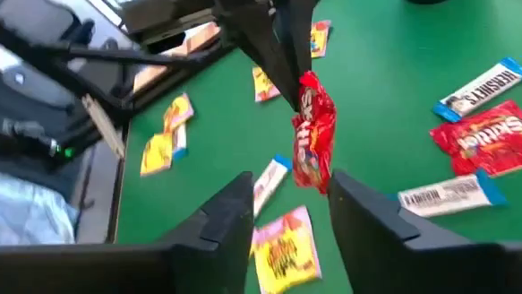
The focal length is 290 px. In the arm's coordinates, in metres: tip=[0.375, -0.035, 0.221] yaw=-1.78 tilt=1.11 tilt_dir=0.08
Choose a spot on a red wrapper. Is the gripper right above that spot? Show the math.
Red wrapper: at (495, 142)
Spot straight below the gripper: (400, 288)
Error right in the picture ~ 0.120 m
Error up in the picture ~ 0.113 m
Picture right, in the arm's axes = (cos(yaw), sin(yaw)) = (cos(-1.78), sin(-1.78)) = (-0.208, -0.978)
Picture up, in the arm's axes = (-sin(yaw), cos(yaw)) = (0.978, -0.208)
Move = error right * picture right + error up * picture up = 0.120 * (-0.208, -0.978) + 0.113 * (0.978, -0.208) = (0.086, -0.141) m
Target = tip + move = (0.375, -0.035) + (0.086, -0.141) = (0.461, -0.176) m
Distance to move = sqrt(0.086**2 + (-0.141)**2) = 0.165 m
Lined up (within 0.02 m)? 0.165 >= 0.02, so no
